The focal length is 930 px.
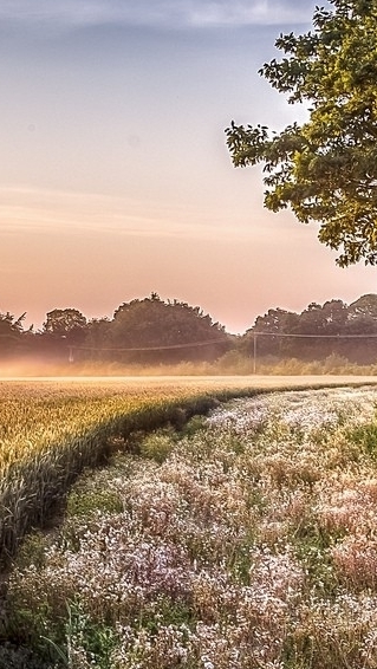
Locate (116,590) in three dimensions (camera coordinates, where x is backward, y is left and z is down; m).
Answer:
(-8.44, 0.60, 2.14)

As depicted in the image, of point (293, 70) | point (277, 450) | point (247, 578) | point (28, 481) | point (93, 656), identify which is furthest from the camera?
point (293, 70)

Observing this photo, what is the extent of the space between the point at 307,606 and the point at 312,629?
1.54 feet

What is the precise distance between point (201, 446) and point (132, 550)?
11416 mm

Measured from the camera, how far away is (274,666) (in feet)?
21.6

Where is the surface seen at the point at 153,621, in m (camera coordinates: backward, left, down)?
(-7.77, 0.26, 2.21)

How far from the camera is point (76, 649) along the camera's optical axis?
7.15 meters

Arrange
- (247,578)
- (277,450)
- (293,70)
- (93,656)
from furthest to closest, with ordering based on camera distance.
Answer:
1. (293,70)
2. (277,450)
3. (247,578)
4. (93,656)

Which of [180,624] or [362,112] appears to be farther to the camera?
[362,112]

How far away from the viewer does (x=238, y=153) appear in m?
26.3

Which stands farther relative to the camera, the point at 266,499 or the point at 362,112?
the point at 362,112

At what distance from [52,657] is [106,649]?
41 cm

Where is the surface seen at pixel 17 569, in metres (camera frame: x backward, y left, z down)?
(-9.66, 1.65, 2.23)

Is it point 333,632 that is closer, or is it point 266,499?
point 333,632

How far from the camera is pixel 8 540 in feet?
34.8

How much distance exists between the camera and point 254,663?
691 centimetres

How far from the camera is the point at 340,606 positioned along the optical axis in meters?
8.04

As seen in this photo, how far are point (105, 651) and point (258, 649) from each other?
1.18 m

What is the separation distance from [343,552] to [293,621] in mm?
2189

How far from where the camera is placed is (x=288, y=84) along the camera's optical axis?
25.4m

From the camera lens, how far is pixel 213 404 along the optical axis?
123 feet

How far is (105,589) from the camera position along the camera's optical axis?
8.44m

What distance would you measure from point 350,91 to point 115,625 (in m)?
13.1
